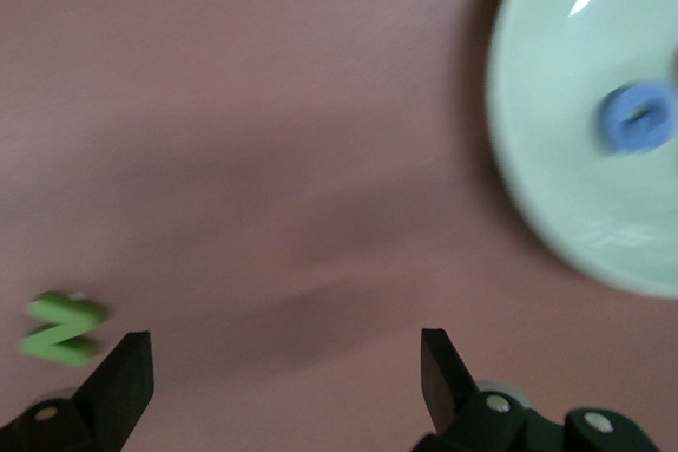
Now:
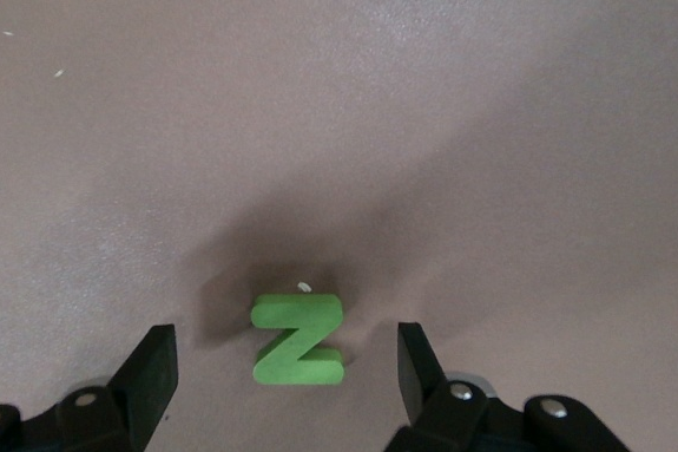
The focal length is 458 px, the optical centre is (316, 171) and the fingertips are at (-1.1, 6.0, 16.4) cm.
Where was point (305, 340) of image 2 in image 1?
[64, 332]
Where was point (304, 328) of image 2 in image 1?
[66, 325]
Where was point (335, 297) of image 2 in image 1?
[96, 310]
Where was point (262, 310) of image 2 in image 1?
[37, 306]
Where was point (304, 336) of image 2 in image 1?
[64, 330]
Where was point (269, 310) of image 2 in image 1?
[42, 307]
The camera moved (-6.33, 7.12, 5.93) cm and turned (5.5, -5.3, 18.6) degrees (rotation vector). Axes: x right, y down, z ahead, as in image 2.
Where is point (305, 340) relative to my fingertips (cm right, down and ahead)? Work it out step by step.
Match in image 1: (64, 332)
Lens distortion: small
Corrected for the turn = (64, 332) rotated by (-5.5, 5.3, -18.6) degrees = (176, 442)
Parallax in x = 176 - 305 = -129 px
Pixels from centre = 176 - 316 = -140 px
Depth = (focal length * move right - pixels from centre * move ahead) / parallax = (458 * (-6.33) - (-140) * 5.93) / (-129) = (-2899.14 - (-830.2)) / (-129) = -2068.94 / (-129) = 16.0 cm
Right of the camera = (x - centre x) * depth / focal length = (305 - 316) * 16.0 / 458 = -0.4 cm
Down from the camera = (y - centre y) * depth / focal length = (340 - 171) * 16.0 / 458 = 5.9 cm
Offset = (right, down, depth) - fingertips = (-0.4, 5.9, 16.0) - (-1.1, 6.0, 16.4) = (0.7, -0.1, -0.4) cm
If I closed now, would that point be between the fingertips? yes
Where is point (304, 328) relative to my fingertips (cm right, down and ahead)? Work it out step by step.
Match in image 1: (66, 325)
Lens distortion: small
Corrected for the turn = (66, 325) rotated by (-5.5, 5.3, -18.6) degrees = (176, 434)
Parallax in x = 176 - 304 = -128 px
Pixels from centre = 176 - 316 = -140 px
Depth = (focal length * move right - pixels from centre * move ahead) / parallax = (458 * (-6.33) - (-140) * 5.93) / (-128) = (-2899.14 - (-830.2)) / (-128) = -2068.94 / (-128) = 16.2 cm
Right of the camera = (x - centre x) * depth / focal length = (304 - 316) * 16.2 / 458 = -0.4 cm
Down from the camera = (y - centre y) * depth / focal length = (328 - 171) * 16.2 / 458 = 5.6 cm
Offset = (right, down, depth) - fingertips = (-0.4, 5.6, 16.2) - (-1.1, 6.0, 16.4) = (0.7, -0.4, -0.2) cm
If I closed now, would that point be between the fingertips? yes
